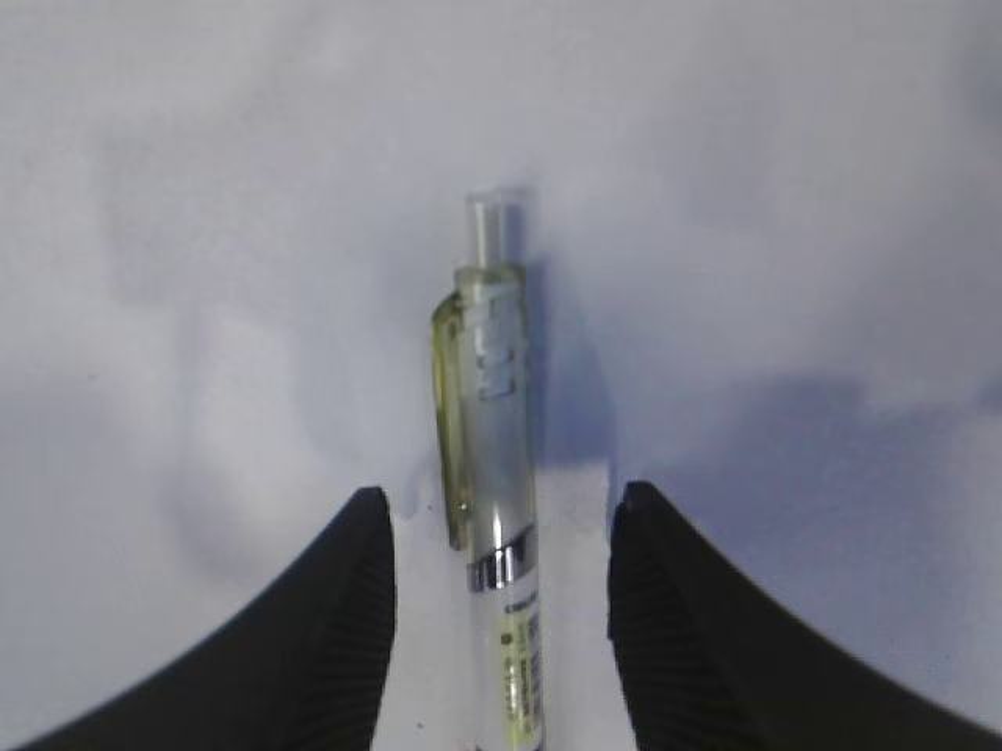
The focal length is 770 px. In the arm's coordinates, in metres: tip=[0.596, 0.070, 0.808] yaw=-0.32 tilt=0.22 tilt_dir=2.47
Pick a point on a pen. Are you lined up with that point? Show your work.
Pen: at (498, 518)
Spot straight below the gripper: (497, 503)
Error right in the image ≈ 0.001 m
Error up in the image ≈ -0.003 m
Image right, in the arm's axes = (cos(yaw), sin(yaw)) = (cos(-0.32), sin(-0.32)) = (0.949, -0.315)
Image up, in the arm's axes = (-sin(yaw), cos(yaw)) = (0.315, 0.949)
Move = error right × image right + error up × image up = 0.001 × (0.949, -0.315) + (-0.003) × (0.315, 0.949) = (0.000, -0.003) m
Goal = tip + move = (0.596, 0.070) + (0.000, -0.003) = (0.596, 0.067) m
Length of the move = √(0.000² + (-0.003)²) = 0.003 m
Lined up (within 0.02 m)? 0.003 < 0.02, so yes
